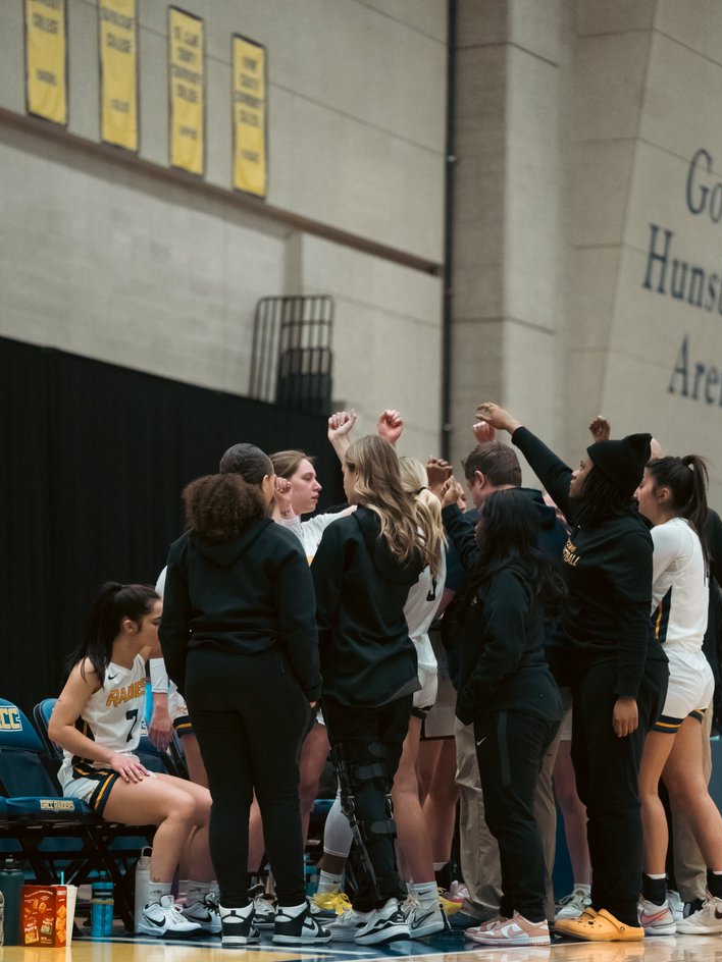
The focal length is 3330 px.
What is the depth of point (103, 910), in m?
12.266
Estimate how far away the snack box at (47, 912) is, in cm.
1103.1
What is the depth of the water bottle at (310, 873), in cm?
1757.8
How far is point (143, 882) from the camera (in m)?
12.070
